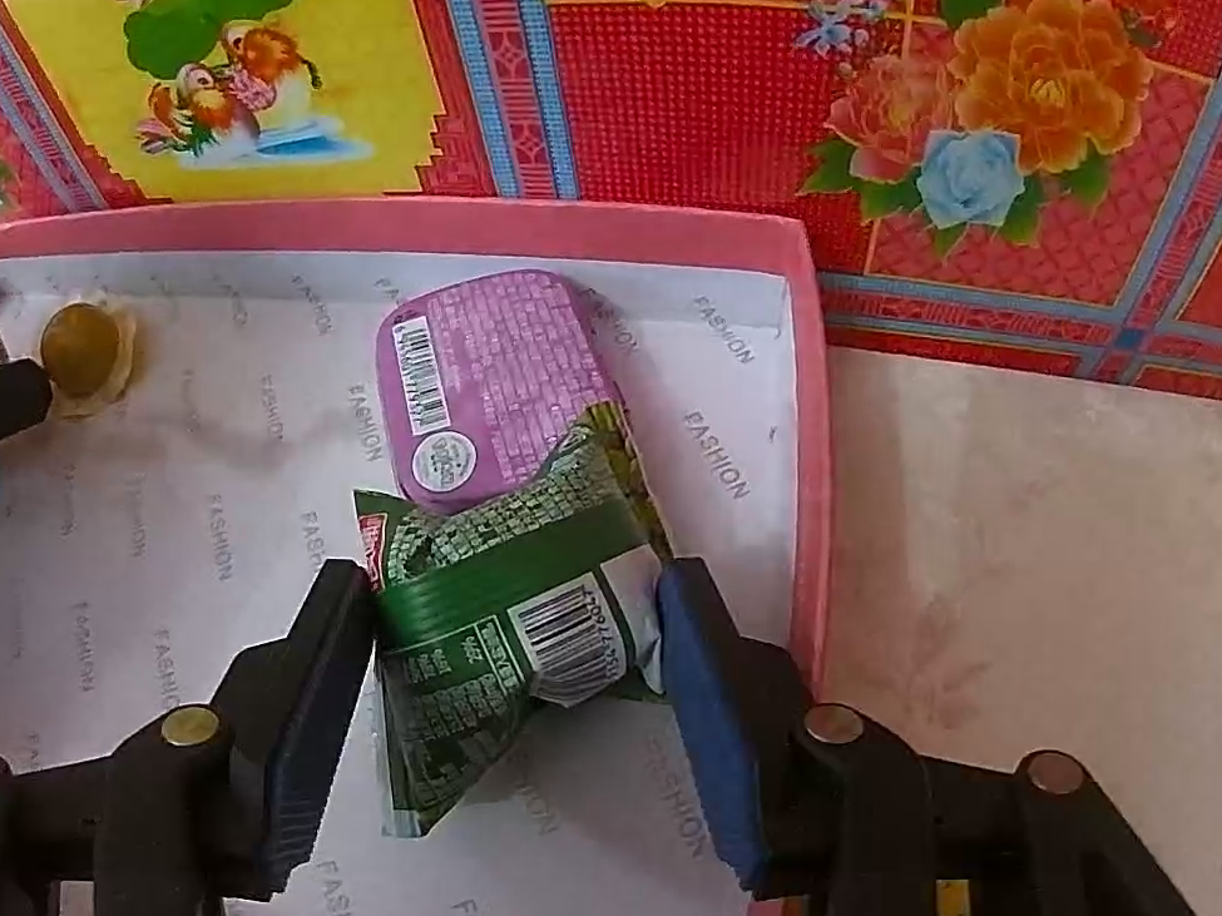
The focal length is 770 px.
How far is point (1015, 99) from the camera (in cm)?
11.2
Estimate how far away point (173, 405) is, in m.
0.190
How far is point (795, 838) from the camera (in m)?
0.061
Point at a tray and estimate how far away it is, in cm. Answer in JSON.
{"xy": [154, 536], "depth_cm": 16.5}
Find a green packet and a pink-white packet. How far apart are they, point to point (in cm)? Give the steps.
Green packet: pixel (517, 604), depth ≈ 10.5 cm
Pink-white packet: pixel (489, 367), depth ≈ 15.6 cm
Difference in the image plane ≈ 3.4 cm
Depth difference = 15.6 - 10.5 = 5.1 cm
Straight-line distance = √(difference in the image plane² + depth difference²) = √(3.4² + 5.1²) = 6.1 cm
